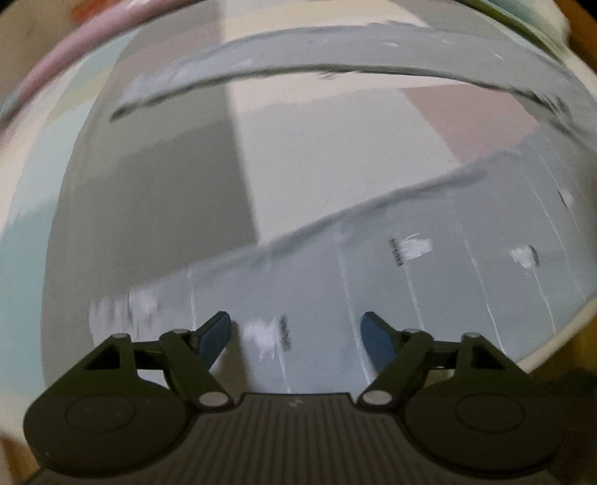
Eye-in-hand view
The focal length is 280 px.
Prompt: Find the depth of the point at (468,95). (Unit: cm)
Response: It's 23.1 cm away.

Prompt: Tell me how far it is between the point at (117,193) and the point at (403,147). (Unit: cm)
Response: 25.6 cm

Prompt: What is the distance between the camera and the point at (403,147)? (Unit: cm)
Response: Roughly 20.3 cm from the viewpoint.

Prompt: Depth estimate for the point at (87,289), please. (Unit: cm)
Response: Roughly 18.3 cm from the viewpoint.

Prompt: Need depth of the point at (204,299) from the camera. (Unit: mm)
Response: Estimated at 170 mm.

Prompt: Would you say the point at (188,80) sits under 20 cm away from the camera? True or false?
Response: false

